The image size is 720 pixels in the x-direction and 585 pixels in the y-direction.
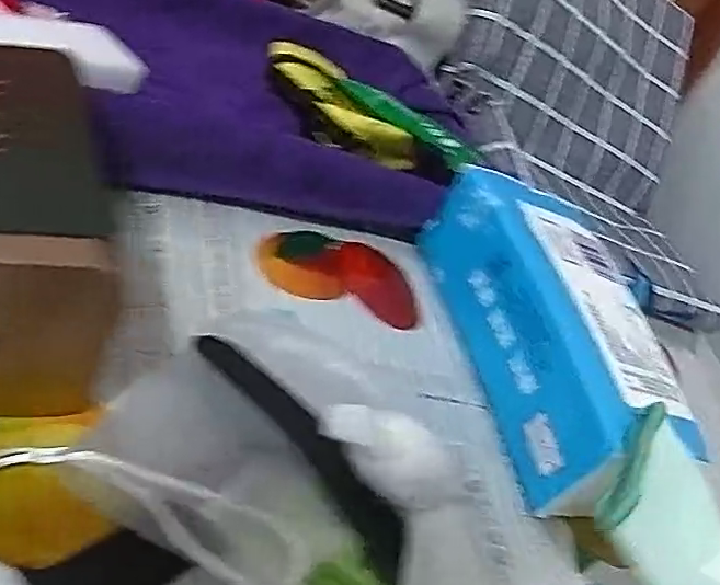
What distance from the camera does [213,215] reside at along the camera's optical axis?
289 mm

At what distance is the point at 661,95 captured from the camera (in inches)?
22.61

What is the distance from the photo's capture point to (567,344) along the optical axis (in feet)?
0.853

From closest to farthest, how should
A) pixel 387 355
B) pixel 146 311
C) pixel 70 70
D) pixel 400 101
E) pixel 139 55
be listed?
pixel 70 70 → pixel 146 311 → pixel 387 355 → pixel 139 55 → pixel 400 101

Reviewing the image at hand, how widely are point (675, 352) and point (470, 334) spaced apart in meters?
0.256

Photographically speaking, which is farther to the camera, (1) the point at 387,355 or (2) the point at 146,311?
(1) the point at 387,355

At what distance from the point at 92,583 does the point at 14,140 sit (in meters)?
0.125

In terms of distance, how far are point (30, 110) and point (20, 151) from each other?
0.079 ft

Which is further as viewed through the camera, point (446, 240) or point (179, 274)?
point (446, 240)

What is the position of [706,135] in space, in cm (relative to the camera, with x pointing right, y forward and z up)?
(41.7, 71.4, 20.7)

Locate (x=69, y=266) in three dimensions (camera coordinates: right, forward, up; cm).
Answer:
(-6.6, 14.7, 0.8)

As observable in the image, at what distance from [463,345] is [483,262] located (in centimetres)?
4.1

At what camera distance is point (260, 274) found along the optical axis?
277 millimetres

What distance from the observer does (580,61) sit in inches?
19.87

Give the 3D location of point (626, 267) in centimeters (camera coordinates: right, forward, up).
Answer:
(18.7, 44.8, 2.6)

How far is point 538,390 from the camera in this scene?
0.269m

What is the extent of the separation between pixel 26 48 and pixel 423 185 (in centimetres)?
19.1

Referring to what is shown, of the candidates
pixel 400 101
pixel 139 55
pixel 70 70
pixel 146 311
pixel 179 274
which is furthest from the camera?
pixel 400 101

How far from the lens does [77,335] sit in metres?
0.163

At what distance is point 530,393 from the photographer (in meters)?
0.273

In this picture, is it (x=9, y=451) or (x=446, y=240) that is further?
(x=446, y=240)

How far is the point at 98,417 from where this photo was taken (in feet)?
0.621

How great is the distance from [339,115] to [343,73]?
0.128 meters
